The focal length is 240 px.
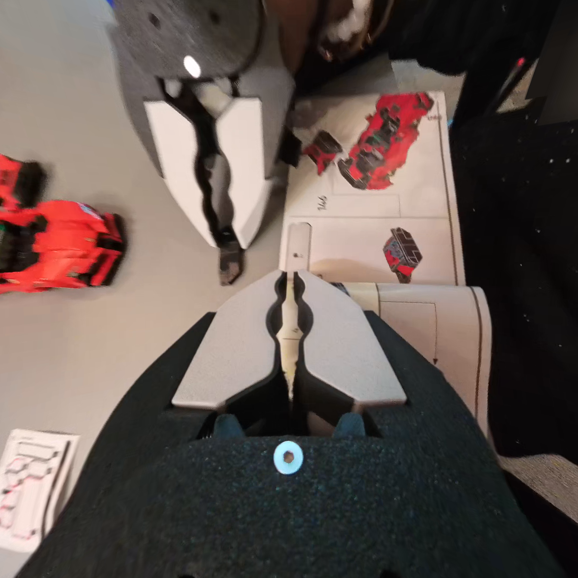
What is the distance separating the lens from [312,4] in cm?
14.3

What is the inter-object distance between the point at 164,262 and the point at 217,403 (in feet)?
0.536

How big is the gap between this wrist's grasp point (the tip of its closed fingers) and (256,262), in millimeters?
50

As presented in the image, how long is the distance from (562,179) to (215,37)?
234mm

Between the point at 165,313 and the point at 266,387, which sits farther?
the point at 165,313

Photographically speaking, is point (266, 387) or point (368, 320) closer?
point (266, 387)

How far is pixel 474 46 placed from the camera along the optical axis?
215mm

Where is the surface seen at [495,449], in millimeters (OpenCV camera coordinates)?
(116, 90, 136)

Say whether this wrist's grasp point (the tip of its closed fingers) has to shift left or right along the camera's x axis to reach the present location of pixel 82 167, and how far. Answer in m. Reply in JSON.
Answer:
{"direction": "left", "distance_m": 0.196}

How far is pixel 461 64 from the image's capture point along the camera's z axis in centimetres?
23.6

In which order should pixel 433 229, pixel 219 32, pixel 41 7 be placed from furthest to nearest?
pixel 41 7, pixel 433 229, pixel 219 32

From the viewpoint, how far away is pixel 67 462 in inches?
6.47

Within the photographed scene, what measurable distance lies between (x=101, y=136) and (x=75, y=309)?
0.566 feet

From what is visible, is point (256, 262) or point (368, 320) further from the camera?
point (256, 262)

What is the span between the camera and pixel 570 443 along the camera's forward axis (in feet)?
0.494

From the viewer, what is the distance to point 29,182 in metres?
0.219

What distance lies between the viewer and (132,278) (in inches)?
7.68

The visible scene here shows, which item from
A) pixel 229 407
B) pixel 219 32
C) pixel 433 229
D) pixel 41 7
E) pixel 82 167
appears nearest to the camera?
pixel 229 407

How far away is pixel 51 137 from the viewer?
0.245m

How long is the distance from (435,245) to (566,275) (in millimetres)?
76

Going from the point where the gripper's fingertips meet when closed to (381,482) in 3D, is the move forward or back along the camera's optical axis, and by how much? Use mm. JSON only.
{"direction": "back", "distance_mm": 98}

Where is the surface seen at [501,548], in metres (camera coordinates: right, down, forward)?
(0.034, 0.041, 0.039)

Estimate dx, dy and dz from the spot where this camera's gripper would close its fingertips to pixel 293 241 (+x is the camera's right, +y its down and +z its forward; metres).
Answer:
(0.004, -0.027, 0.039)

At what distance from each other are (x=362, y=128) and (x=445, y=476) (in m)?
0.235

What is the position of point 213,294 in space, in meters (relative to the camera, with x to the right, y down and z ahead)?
(-0.057, 0.004, 0.184)

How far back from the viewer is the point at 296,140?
165 millimetres

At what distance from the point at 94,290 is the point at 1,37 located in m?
0.380
